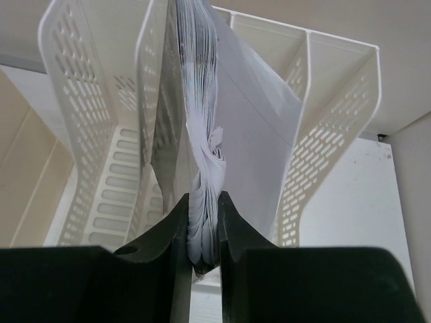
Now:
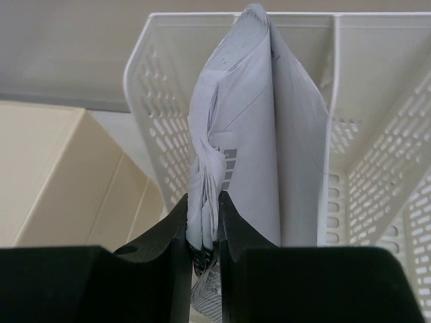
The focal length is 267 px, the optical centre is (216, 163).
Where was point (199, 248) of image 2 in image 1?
moved
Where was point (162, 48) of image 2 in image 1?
[79, 10]
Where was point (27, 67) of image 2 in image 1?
out of view
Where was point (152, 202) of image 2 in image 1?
[60, 163]
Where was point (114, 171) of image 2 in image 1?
[21, 126]
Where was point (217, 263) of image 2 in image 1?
moved
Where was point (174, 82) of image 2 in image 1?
[89, 45]
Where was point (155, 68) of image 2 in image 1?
[71, 28]
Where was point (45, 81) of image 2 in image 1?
out of view
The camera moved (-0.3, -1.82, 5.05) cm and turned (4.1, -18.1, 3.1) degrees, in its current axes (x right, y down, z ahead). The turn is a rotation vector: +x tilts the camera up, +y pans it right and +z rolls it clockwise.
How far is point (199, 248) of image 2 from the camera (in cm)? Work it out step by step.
Match in image 1: it moved, so can't triangulate
Depth by eye: about 11.0 cm
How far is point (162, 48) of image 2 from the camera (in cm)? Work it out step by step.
Match in image 1: (79, 10)
Lens distortion: small
With the camera's turn undone = (79, 10) rotated by (-4.1, 18.1, -3.1) degrees = (170, 53)
Shift in x = 170 - 162 = 8 px, too small to triangulate
Depth by eye: about 25.6 cm
